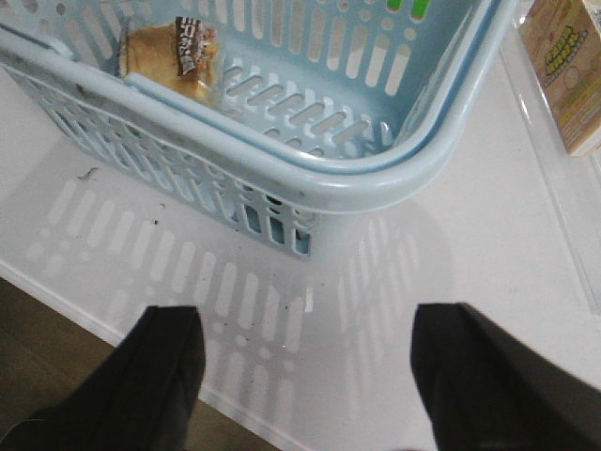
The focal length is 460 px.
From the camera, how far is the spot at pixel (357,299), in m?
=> 0.356 meters
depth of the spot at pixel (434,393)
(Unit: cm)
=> 9.5 centimeters
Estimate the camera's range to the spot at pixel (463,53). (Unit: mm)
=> 223 millimeters
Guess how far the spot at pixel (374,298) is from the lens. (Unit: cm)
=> 35.7 centimeters
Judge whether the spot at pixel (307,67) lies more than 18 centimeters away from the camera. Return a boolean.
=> true
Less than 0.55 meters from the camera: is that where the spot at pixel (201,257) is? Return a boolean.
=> true
